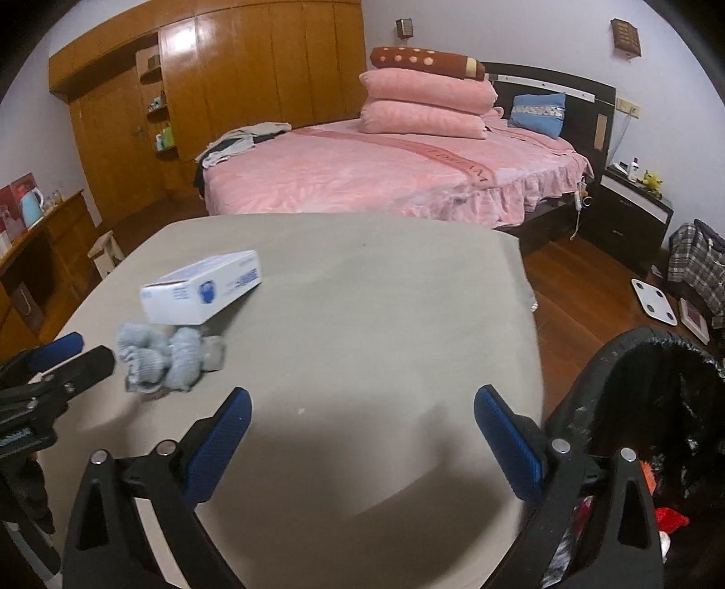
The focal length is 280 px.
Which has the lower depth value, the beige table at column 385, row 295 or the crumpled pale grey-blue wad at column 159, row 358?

crumpled pale grey-blue wad

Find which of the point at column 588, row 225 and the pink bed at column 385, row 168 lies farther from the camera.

point at column 588, row 225

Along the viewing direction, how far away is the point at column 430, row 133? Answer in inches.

41.7

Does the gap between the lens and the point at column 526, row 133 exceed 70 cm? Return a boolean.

True

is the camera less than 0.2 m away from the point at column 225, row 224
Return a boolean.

False

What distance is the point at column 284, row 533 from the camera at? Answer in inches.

4.1

